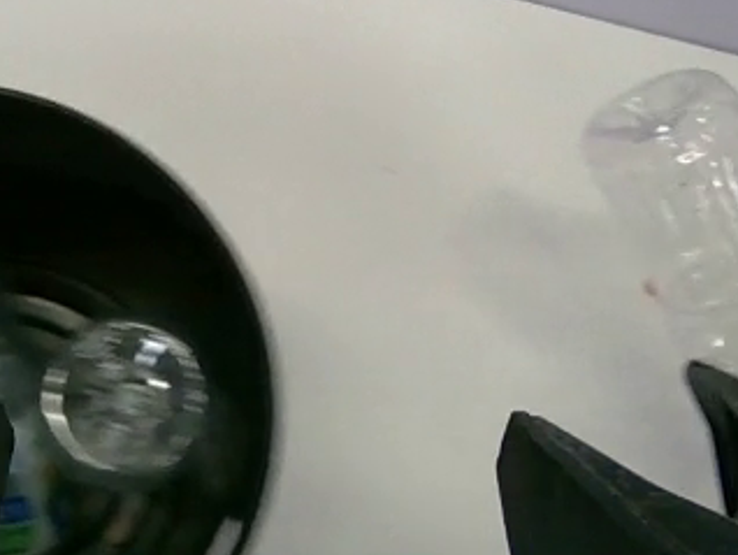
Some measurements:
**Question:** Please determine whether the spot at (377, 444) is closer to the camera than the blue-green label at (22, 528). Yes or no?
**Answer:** no

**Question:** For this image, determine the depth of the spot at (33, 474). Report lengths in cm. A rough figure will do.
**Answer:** 38 cm

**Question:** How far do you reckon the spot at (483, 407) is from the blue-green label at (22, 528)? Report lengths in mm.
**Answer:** 292 mm

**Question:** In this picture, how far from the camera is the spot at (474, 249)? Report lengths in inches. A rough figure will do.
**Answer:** 23 in

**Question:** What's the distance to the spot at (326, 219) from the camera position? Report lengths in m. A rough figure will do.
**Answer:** 0.57 m

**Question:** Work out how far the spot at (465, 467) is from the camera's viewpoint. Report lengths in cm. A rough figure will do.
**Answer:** 56 cm

